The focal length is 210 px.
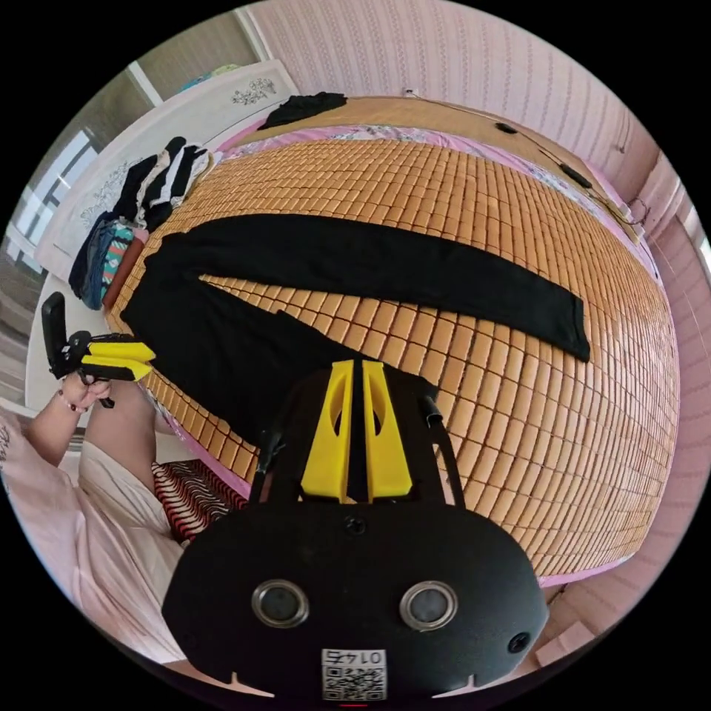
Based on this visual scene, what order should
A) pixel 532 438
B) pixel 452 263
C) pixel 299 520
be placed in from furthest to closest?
pixel 452 263 > pixel 532 438 > pixel 299 520

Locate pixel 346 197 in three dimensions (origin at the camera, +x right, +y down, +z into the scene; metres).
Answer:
(-0.023, -0.331, 0.344)

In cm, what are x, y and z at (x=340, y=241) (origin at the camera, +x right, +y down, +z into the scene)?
(-2.8, -19.3, 30.3)

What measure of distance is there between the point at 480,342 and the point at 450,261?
128 millimetres

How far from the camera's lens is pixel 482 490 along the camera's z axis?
0.195m

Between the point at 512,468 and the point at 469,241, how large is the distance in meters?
0.339

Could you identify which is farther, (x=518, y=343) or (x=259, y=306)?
(x=259, y=306)

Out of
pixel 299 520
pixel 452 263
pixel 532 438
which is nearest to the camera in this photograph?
pixel 299 520

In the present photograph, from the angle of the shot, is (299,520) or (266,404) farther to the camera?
(266,404)

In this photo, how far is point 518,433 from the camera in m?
0.203

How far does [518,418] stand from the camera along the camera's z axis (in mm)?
208

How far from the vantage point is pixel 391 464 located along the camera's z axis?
0.065m

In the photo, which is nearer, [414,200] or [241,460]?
[241,460]

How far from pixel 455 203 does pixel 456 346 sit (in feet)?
0.984

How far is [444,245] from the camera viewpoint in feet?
0.905

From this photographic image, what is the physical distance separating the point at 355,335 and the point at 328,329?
0.038m

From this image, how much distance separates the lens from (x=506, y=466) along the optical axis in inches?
7.74

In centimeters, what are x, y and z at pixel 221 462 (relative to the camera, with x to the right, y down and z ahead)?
(-20.6, 15.1, 25.4)

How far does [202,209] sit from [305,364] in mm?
674

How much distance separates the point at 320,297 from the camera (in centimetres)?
28.9

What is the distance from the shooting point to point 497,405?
0.217 metres

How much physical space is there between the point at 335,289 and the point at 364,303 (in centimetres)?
4.7

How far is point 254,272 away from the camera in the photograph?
313 millimetres
